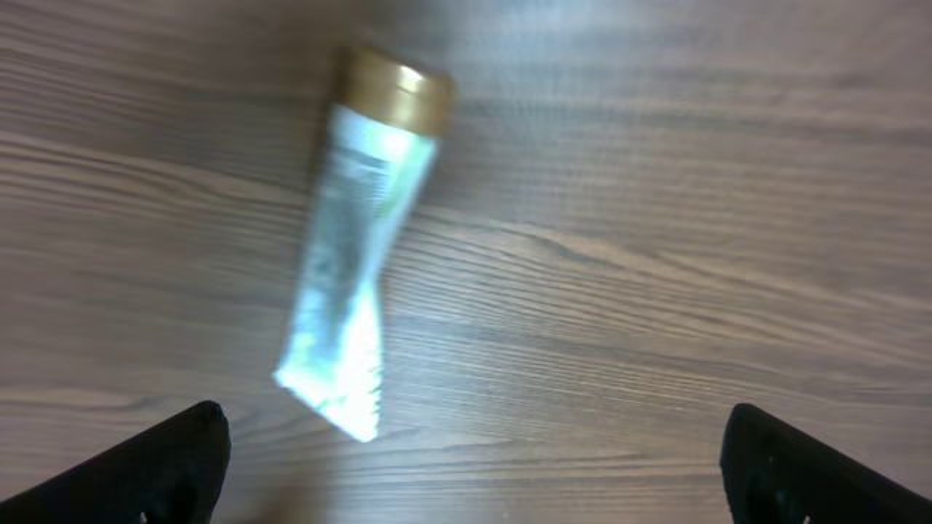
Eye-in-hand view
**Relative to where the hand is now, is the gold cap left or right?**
left

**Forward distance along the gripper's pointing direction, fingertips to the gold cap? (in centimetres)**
Around 13.6 cm to go.

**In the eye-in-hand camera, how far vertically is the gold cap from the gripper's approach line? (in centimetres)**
4.9 cm up in the wrist view.

